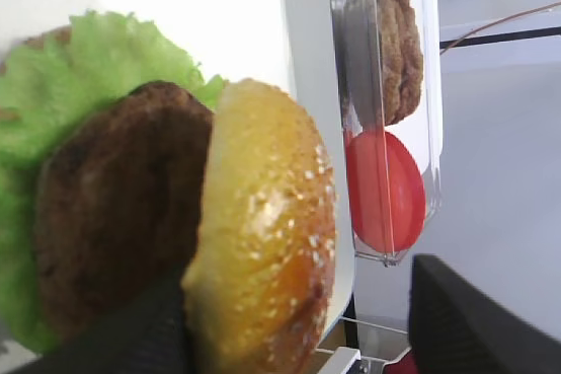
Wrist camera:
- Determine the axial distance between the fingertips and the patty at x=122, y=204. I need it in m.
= 0.022
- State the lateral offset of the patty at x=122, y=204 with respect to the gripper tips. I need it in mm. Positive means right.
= -50
